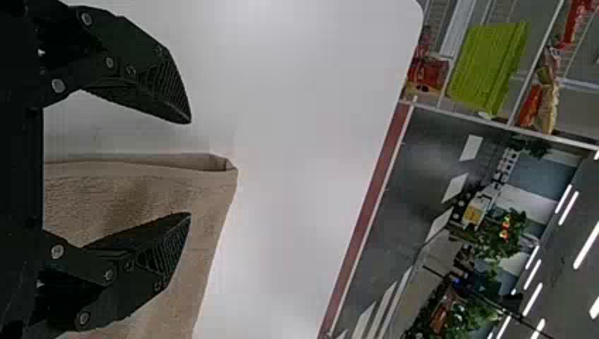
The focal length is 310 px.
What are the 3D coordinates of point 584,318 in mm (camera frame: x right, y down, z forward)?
(4755, 2518, 5086)

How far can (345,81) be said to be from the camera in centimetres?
41.9

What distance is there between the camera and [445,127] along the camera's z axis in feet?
13.872

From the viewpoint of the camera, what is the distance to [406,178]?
3667mm

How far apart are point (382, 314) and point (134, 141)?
6145mm

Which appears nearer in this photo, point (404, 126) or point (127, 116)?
point (127, 116)

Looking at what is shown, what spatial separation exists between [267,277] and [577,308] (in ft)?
24.824

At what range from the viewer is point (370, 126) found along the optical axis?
527 millimetres

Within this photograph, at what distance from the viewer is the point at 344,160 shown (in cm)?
49.9

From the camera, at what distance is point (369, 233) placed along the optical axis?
3.415m

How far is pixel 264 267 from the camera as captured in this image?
0.445 meters

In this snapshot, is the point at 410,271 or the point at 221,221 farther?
the point at 410,271

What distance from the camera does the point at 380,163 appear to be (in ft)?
9.563

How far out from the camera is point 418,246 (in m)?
6.012

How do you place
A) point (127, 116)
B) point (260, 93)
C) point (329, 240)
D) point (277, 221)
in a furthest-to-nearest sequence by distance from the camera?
point (329, 240)
point (277, 221)
point (260, 93)
point (127, 116)

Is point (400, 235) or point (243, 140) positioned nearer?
point (243, 140)

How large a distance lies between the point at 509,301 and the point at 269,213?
707.5 cm

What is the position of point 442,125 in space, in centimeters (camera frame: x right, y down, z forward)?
(189.9, -57.3, 404.3)

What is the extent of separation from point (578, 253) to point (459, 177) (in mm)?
3448

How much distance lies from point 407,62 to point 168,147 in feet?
1.435

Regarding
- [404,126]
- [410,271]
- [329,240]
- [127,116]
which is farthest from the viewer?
[410,271]

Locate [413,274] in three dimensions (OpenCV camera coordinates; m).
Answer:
(2.424, 2.280, 6.507)

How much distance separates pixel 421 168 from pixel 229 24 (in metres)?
4.138
